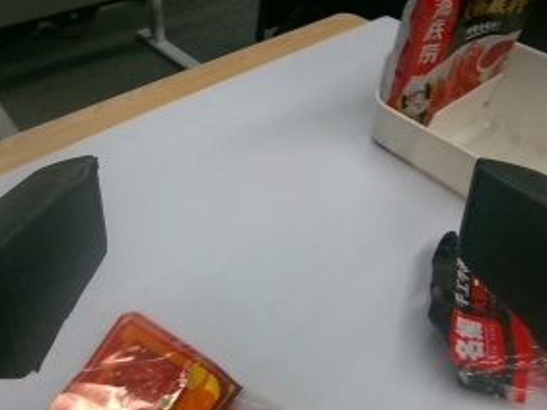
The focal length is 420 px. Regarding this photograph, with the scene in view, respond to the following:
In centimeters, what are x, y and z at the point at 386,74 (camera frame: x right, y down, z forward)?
(10.5, -12.2, 39.8)

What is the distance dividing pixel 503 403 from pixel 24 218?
0.298 metres

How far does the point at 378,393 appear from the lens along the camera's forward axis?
265 mm

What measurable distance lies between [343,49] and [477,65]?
226 millimetres

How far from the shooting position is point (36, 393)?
243mm

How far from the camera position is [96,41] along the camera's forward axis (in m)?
1.930

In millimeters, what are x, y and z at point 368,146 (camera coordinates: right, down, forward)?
(98, -60, 440)

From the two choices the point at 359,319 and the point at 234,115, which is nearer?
the point at 359,319

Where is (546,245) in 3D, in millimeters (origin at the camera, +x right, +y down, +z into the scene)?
(47, 7, 74)

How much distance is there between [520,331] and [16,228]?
1.018ft

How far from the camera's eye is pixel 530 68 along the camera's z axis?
420 millimetres

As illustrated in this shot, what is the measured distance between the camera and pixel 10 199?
72mm

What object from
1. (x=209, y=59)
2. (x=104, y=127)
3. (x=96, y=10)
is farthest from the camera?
(x=96, y=10)

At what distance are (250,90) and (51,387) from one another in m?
0.366

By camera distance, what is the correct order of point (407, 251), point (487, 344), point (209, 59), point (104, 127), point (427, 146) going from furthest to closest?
1. point (209, 59)
2. point (104, 127)
3. point (427, 146)
4. point (407, 251)
5. point (487, 344)

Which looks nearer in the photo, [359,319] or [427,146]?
[359,319]

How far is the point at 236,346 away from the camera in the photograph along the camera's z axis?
27.6 cm

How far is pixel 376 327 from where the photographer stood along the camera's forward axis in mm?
296

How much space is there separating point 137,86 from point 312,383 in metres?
1.661

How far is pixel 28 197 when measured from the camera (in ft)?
0.240

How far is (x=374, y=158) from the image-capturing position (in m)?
0.427

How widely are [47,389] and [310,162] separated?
11.16 inches

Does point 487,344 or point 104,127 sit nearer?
point 487,344
